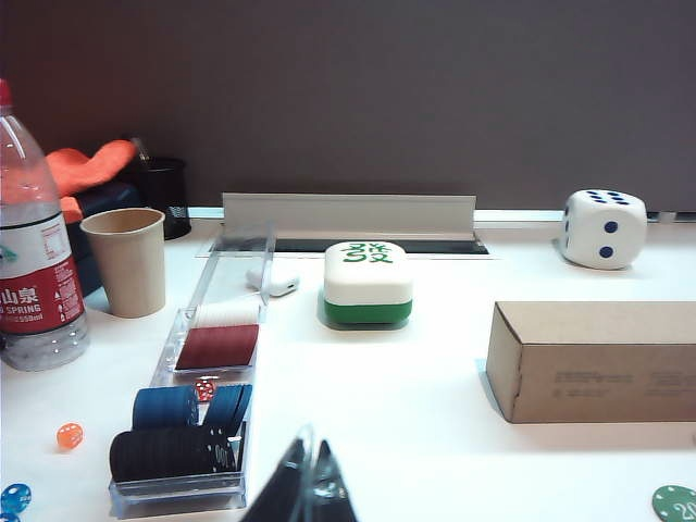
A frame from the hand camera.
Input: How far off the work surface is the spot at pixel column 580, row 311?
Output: ~6.6 centimeters
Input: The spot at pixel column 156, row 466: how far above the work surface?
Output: ~3.4 centimeters
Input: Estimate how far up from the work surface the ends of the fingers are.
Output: ~17.9 centimeters
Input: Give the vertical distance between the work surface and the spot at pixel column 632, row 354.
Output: ~5.8 centimeters
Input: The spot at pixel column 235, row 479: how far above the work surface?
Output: ~2.1 centimeters
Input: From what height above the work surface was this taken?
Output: ~25.2 centimeters
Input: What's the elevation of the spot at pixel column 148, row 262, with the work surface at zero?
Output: ~5.8 centimeters
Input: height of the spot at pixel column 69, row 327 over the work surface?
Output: ~3.3 centimeters
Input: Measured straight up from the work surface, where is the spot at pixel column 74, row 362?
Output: ~0.0 centimeters
